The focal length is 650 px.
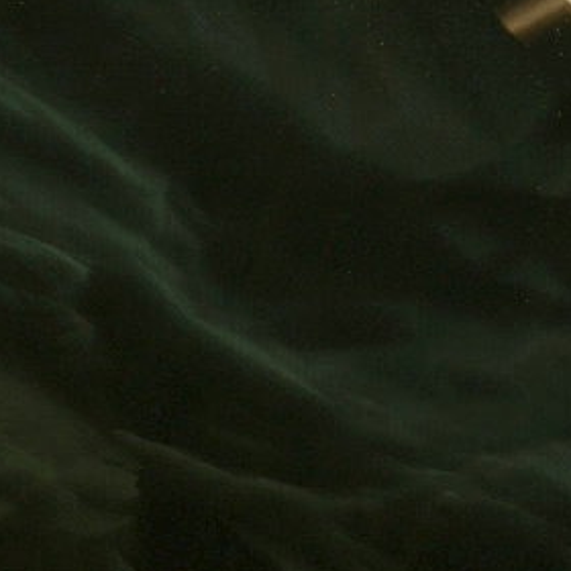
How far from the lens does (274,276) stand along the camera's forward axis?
19.2 feet

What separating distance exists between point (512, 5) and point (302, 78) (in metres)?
1.49

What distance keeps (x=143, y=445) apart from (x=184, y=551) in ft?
9.50

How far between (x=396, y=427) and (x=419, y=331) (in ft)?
10.7

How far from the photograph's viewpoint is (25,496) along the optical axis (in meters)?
7.46

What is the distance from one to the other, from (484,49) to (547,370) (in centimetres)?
345

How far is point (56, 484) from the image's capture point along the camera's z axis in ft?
25.9

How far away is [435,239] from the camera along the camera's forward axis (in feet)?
17.8

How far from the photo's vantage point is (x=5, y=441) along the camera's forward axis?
813 cm

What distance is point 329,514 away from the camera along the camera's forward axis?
1307 centimetres

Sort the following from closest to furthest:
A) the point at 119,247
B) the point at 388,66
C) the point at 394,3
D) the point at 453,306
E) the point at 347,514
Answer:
1. the point at 394,3
2. the point at 388,66
3. the point at 453,306
4. the point at 119,247
5. the point at 347,514

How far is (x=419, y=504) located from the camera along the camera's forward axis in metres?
11.8

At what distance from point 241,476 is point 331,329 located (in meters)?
6.57

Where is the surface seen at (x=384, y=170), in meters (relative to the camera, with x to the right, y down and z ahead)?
(0.81, -0.98, 5.39)

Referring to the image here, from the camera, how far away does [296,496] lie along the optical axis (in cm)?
1394

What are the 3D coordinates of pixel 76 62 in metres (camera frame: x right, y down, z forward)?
(-1.57, -1.69, 4.65)

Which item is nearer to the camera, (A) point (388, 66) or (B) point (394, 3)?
(B) point (394, 3)

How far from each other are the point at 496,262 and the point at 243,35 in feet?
8.69

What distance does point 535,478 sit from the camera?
901 centimetres

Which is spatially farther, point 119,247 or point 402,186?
point 119,247

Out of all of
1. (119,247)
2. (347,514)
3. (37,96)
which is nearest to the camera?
(37,96)

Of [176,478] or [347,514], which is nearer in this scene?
[347,514]

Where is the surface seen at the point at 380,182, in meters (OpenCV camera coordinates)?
(0.78, -0.89, 5.43)
